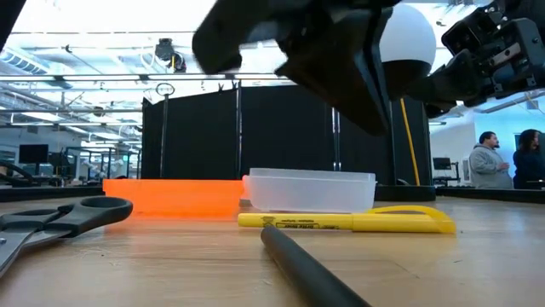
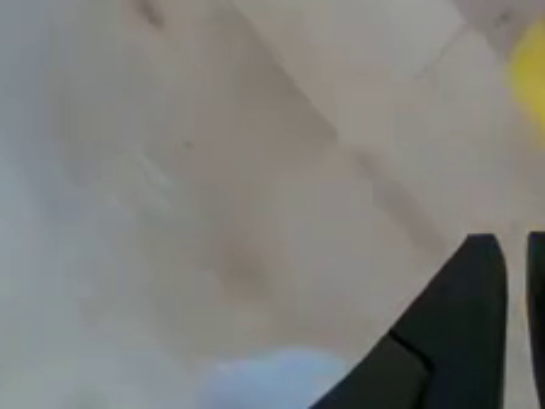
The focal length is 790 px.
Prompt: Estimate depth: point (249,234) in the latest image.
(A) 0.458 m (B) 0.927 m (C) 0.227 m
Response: C

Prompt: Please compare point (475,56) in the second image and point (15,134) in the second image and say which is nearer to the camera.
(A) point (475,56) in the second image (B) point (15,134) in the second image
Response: A

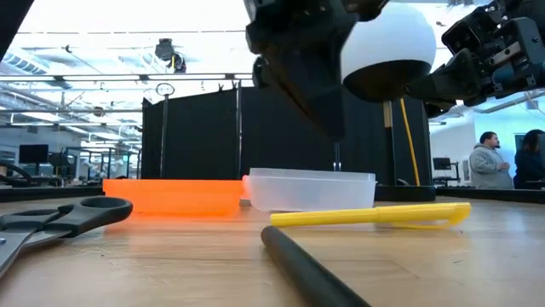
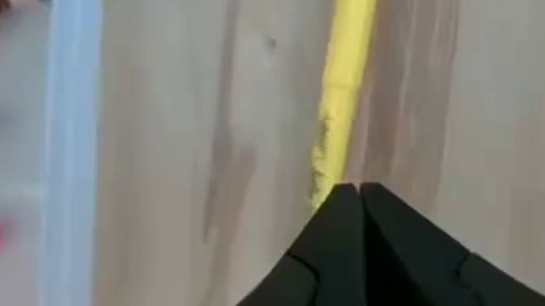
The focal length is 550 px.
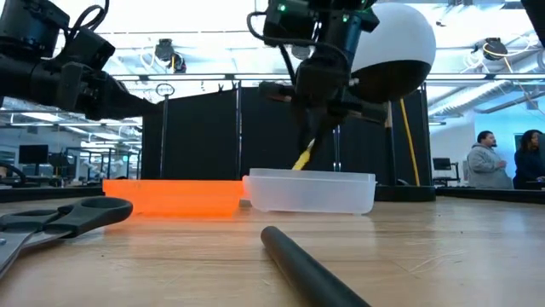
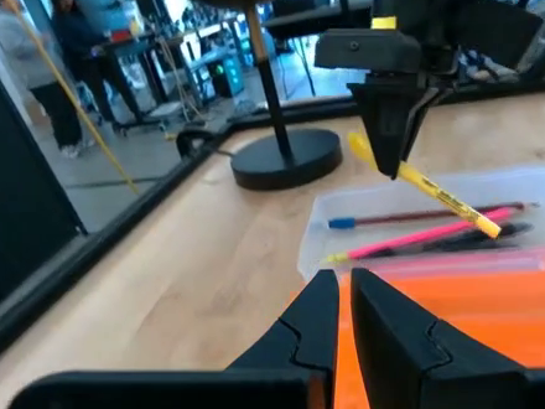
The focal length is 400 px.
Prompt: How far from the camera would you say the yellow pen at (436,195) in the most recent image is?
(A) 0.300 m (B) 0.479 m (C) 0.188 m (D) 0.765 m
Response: A

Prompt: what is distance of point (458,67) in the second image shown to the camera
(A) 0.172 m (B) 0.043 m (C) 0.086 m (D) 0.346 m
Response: A

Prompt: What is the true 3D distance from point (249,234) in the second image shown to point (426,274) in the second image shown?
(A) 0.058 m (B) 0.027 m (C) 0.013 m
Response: A

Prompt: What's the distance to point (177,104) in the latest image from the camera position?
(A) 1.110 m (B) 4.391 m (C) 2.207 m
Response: B

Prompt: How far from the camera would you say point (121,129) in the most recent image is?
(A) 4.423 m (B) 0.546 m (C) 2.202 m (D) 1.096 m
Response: A

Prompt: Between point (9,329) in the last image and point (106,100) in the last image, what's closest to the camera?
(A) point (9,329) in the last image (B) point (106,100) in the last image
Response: A

